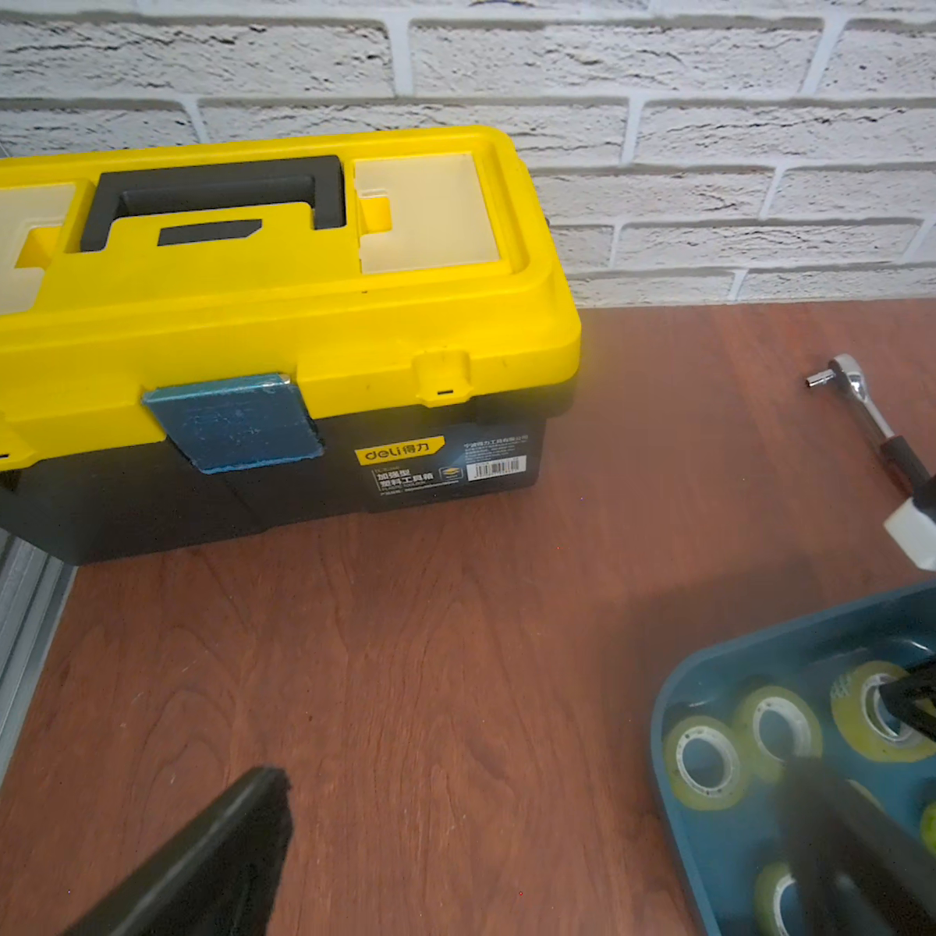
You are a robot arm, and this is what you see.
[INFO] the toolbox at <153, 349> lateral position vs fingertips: left 6.8 in
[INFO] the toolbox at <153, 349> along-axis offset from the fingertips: 6.8 in
